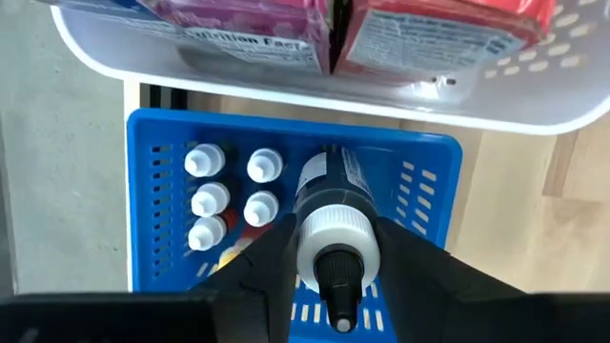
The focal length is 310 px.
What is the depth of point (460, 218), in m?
0.196
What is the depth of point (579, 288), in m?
0.199
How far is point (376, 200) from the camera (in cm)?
19.8
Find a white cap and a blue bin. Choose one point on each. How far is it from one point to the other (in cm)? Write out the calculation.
White cap: pixel (204, 160), depth ~ 15.8 cm
Blue bin: pixel (410, 160), depth ~ 17.5 cm
Offset in the image plane ~ 11.1 cm
Depth offset = 17.5 - 15.8 = 1.7 cm
Distance = sqrt(offset in the image plane**2 + depth offset**2) = sqrt(11.1**2 + 1.7**2) = 11.2 cm
